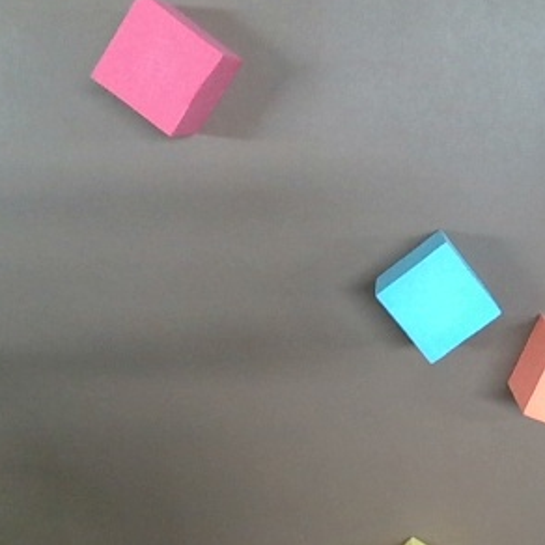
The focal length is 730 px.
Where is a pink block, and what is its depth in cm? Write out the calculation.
Position in the image: (161, 62)
Opposite edges: (134, 109), (197, 25)
Apparent size = √((197 - 134)² + (109 - 25)²) = 105 px
Physical size ≈ 6.3 cm
Distance from the camera = focal length × physical size / apparent size = 730 × 6.3 / 105 = 43.8 cm
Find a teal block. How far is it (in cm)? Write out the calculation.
Position in the image: (432, 292)
Opposite edges: (401, 325), (471, 270)
Apparent size = √((471 - 401)² + (325 - 270)²) = 89 px
Physical size ≈ 5.8 cm
Distance from the camera = focal length × physical size / apparent size = 730 × 5.8 / 89 = 47.6 cm
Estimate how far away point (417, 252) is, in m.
0.499
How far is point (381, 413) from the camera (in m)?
0.559
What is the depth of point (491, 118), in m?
0.493
